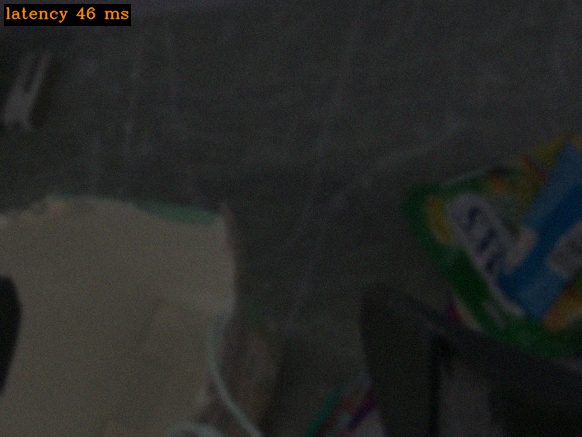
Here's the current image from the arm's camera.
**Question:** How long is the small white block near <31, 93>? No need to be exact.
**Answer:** about 105 millimetres

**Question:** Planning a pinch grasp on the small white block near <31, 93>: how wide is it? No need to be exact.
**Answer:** about 48 millimetres

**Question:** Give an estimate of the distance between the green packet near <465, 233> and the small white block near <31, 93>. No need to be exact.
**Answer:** about 502 millimetres

